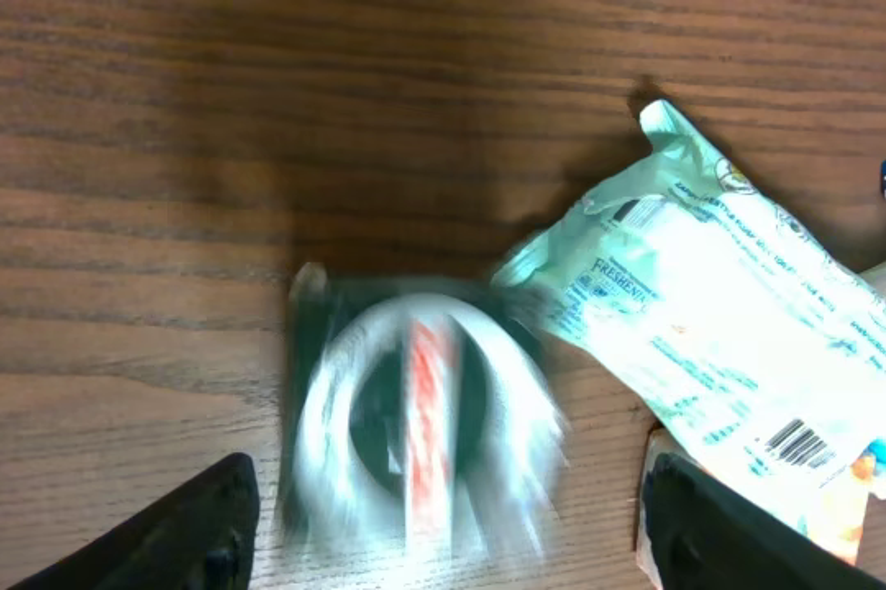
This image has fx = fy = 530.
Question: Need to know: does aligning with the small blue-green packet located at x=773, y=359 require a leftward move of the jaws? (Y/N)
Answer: N

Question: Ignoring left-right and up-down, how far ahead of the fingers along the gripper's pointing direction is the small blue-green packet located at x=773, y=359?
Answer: around 52 mm

